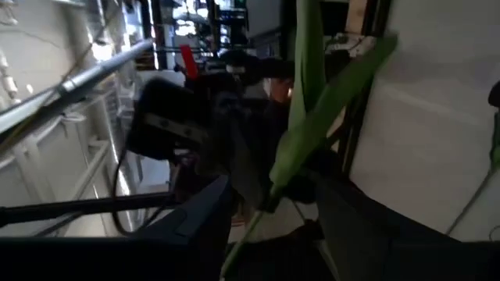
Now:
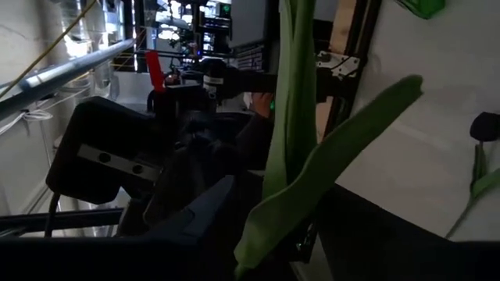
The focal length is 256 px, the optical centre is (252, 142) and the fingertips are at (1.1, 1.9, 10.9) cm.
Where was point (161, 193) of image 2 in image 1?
[207, 150]
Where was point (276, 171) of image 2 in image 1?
[298, 116]
